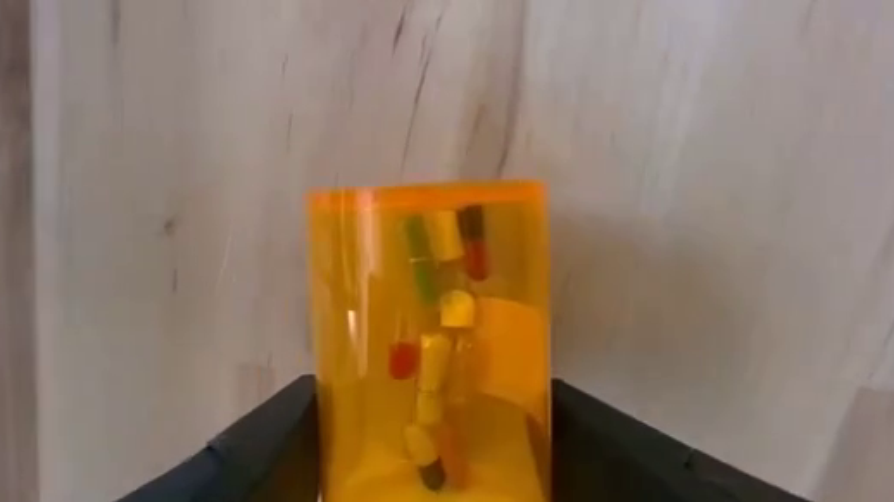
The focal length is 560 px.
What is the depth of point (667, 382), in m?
0.122
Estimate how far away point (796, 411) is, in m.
0.121
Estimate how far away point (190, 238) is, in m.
0.121
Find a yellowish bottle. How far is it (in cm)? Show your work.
Pixel: (428, 259)
Edge pixels: (319, 401), (547, 392)
Size in pixels = sqrt((547 - 319)**2 + (401 - 392)**2) = 228 px
Actual size ~ 3.7 cm
Distance from the camera = focal length * actual size / size in pixels = 560 * 3.7 / 228 = 9.1 cm
